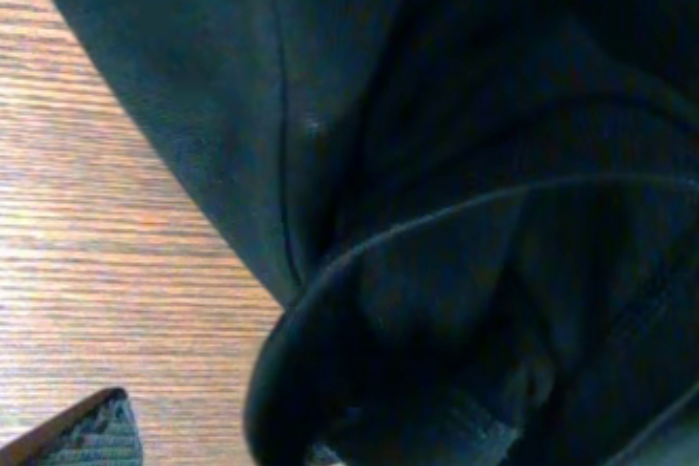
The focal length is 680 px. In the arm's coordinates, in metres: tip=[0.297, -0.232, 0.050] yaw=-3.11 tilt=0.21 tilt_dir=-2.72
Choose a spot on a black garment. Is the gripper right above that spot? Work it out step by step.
Black garment: at (611, 87)
Going straight down, the gripper lands at: (406, 313)
Gap right in the image ≈ 0.033 m
Gap up in the image ≈ 0.040 m
Image right, in the arm's axes = (cos(yaw), sin(yaw)) = (cos(-3.11), sin(-3.11)) = (-1.000, -0.032)
Image up, in the arm's axes = (-sin(yaw), cos(yaw)) = (0.032, -1.000)
Move = gap right × image right + gap up × image up = 0.033 × (-1.000, -0.032) + 0.040 × (0.032, -1.000) = (-0.032, -0.041) m
Goal = tip + move = (0.297, -0.232) + (-0.032, -0.041) = (0.265, -0.273) m
Distance to move = √((-0.032)² + (-0.041)²) = 0.052 m
Lined up (within 0.02 m)? 0.052 ≥ 0.02, so no
